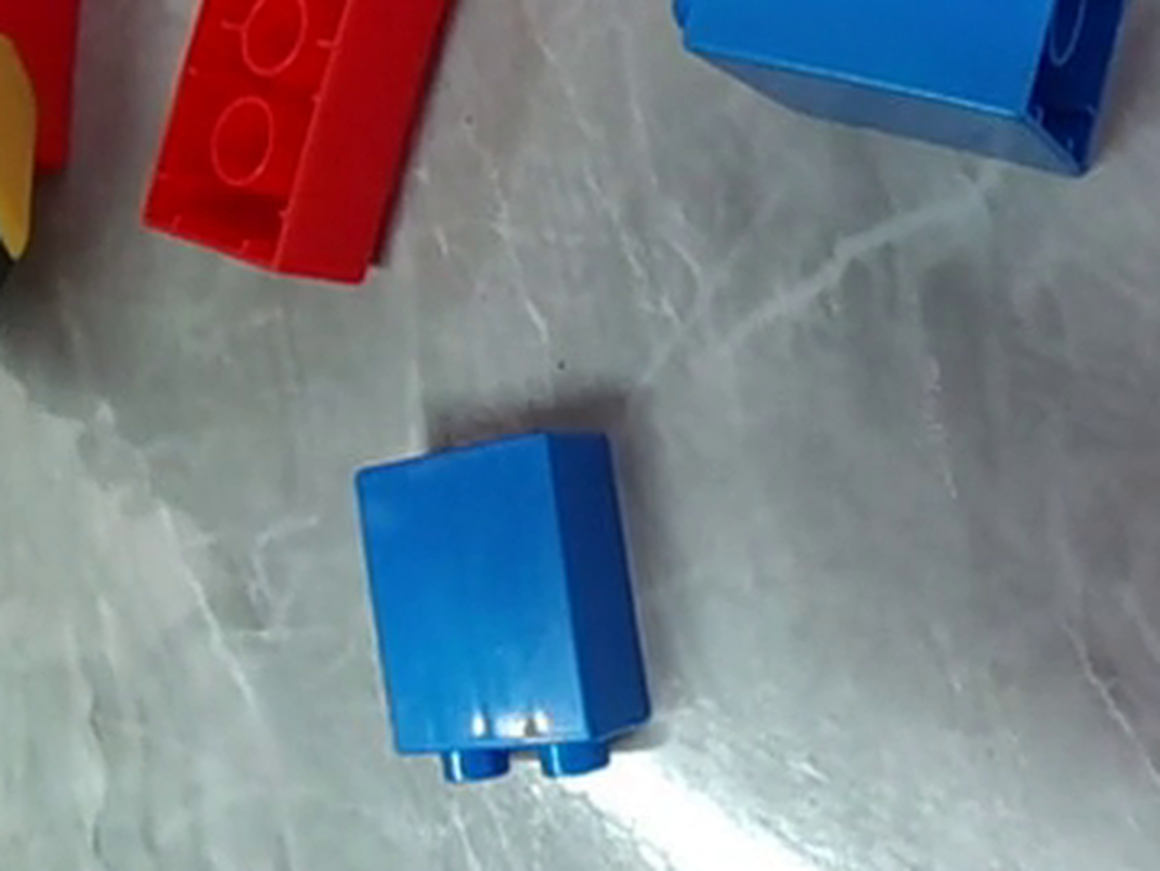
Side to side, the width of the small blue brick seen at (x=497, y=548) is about 3 cm.
